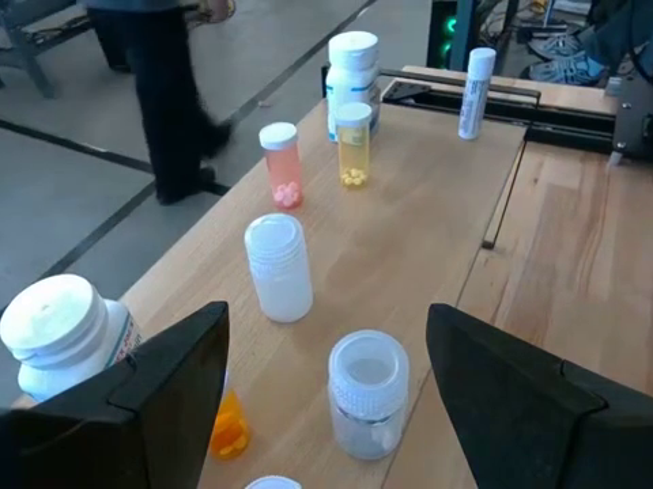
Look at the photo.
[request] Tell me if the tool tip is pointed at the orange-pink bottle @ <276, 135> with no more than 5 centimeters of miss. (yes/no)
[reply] yes
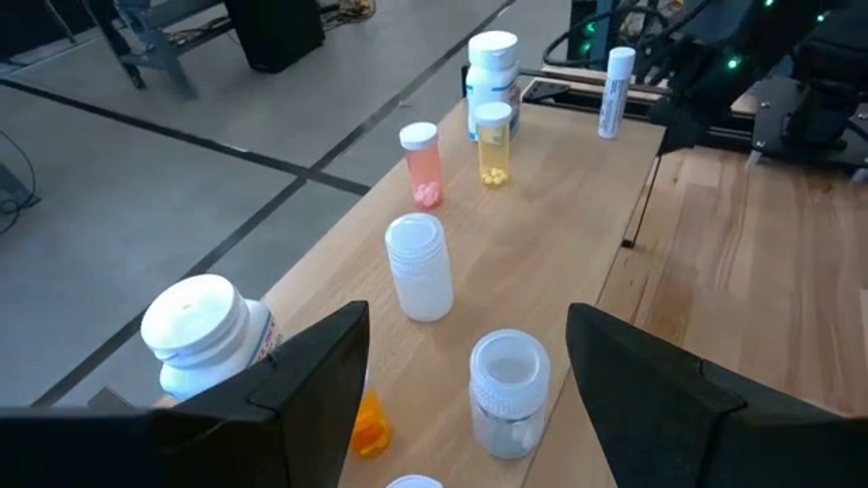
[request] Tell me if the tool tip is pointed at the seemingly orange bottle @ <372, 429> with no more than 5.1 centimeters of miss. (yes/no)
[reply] no
